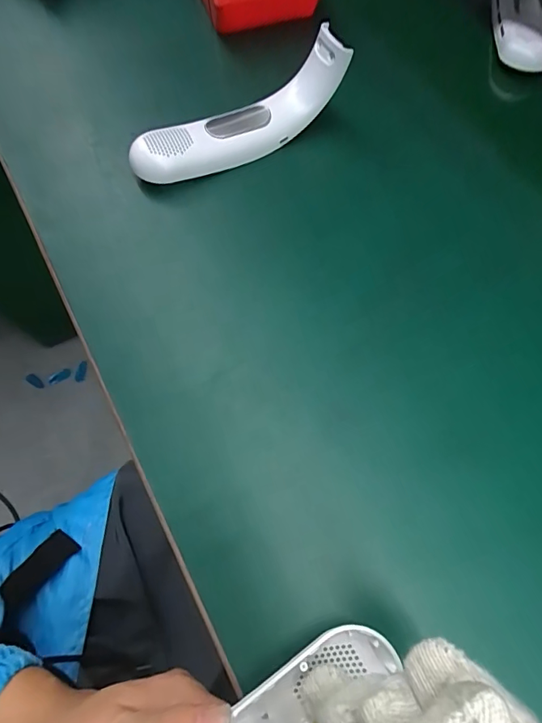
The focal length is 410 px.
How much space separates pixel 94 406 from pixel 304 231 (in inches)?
35.47

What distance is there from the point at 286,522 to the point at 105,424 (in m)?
0.693

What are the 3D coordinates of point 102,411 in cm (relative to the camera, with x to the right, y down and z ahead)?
(-47.4, 14.1, 114.4)

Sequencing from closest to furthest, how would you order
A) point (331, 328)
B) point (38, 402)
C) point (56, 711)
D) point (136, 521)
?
point (56, 711) → point (136, 521) → point (331, 328) → point (38, 402)

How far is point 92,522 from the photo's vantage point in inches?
17.14

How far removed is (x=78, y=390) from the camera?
112.0 centimetres

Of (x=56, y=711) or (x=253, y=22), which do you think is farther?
(x=253, y=22)

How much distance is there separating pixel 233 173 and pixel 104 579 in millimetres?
402

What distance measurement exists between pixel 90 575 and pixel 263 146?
0.431 metres

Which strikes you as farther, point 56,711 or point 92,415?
point 92,415

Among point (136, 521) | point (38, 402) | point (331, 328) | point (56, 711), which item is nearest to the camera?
point (56, 711)

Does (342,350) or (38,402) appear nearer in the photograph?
(342,350)

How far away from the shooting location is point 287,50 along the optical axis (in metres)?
0.495

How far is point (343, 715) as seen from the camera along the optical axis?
168 millimetres

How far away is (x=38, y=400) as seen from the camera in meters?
1.143

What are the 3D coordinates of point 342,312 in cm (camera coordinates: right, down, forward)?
(9.7, -6.6, 55.3)

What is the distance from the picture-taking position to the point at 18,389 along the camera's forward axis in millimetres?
1151

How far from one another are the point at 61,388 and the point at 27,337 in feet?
0.556

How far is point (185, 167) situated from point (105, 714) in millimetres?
362

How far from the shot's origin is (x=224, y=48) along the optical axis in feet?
1.379

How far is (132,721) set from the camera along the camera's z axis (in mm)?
192

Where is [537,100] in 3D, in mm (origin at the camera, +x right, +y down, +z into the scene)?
(282, -276, 432)

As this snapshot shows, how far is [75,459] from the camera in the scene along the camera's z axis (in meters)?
1.198
